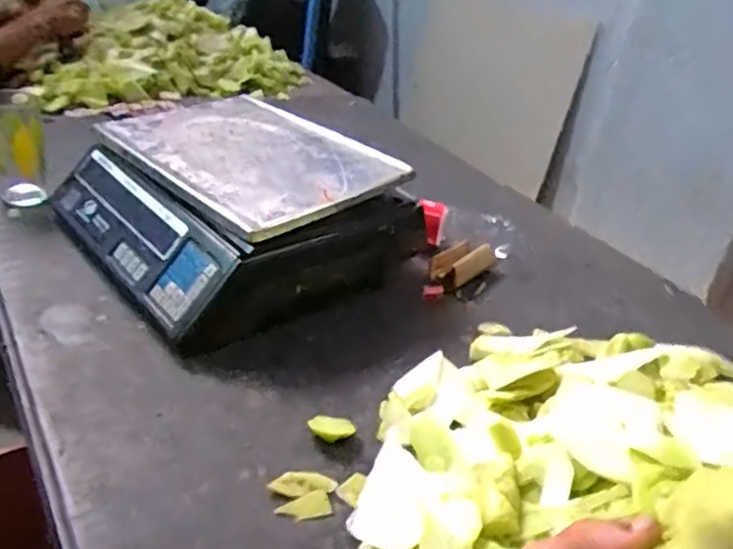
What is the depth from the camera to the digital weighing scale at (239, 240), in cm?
79.2
